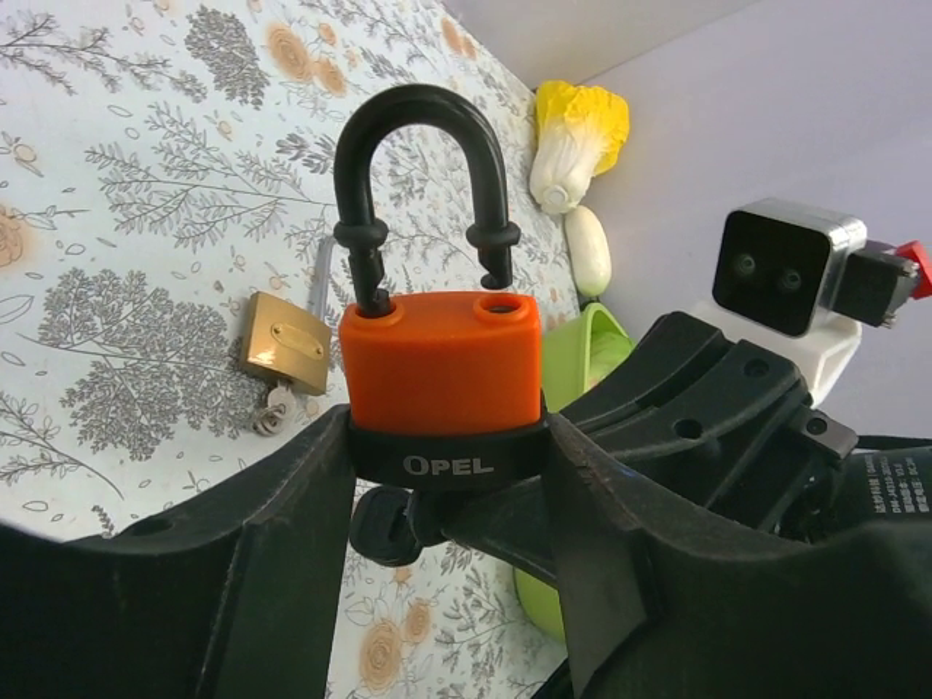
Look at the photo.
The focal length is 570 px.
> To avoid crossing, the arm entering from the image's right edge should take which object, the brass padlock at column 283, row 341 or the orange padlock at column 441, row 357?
the orange padlock
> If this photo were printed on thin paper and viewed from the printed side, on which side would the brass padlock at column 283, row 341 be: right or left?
left
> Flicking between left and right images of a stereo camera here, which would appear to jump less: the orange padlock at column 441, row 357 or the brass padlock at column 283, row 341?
the brass padlock
